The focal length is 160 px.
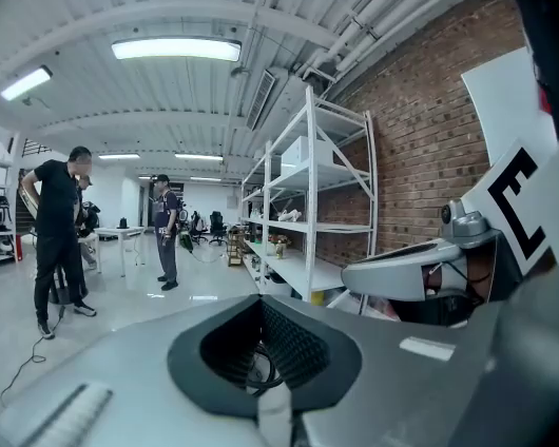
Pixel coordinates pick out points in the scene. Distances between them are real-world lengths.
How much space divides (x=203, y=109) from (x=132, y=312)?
3094 millimetres

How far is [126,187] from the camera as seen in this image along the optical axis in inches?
152.07

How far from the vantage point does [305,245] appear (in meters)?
2.07

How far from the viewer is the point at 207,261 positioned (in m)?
3.17

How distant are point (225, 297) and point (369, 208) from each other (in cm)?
188.4

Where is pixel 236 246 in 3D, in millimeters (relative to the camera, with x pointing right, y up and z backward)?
(-947, -513, -3453)

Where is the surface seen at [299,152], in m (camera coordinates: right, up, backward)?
(0.156, 0.539, -1.152)

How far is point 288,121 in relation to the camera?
7.298 feet

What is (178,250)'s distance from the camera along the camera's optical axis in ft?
12.56

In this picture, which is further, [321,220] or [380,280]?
[321,220]

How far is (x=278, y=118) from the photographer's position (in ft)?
7.05

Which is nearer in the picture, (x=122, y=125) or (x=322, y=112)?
(x=322, y=112)

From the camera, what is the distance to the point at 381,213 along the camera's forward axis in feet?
3.89

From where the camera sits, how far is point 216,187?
508.4cm

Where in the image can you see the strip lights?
(177, 51)

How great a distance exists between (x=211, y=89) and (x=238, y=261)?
3.13m

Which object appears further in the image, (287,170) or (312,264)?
(287,170)

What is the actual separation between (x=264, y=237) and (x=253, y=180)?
1.85 meters
